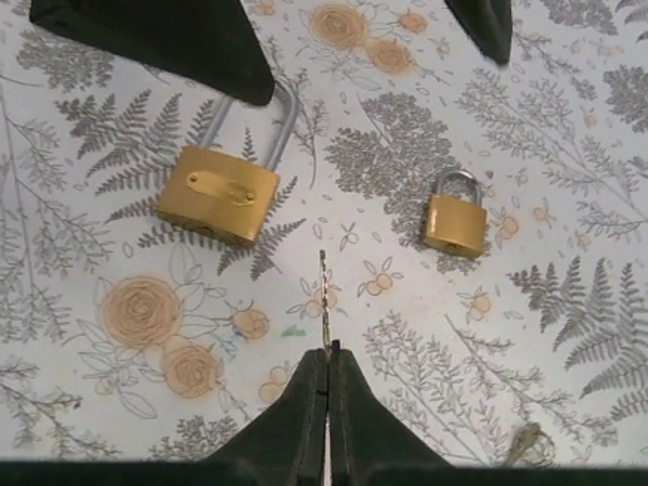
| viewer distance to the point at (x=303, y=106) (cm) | 37.7 |
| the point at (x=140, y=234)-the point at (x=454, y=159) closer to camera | point at (x=140, y=234) |
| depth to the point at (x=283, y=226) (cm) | 33.9 |
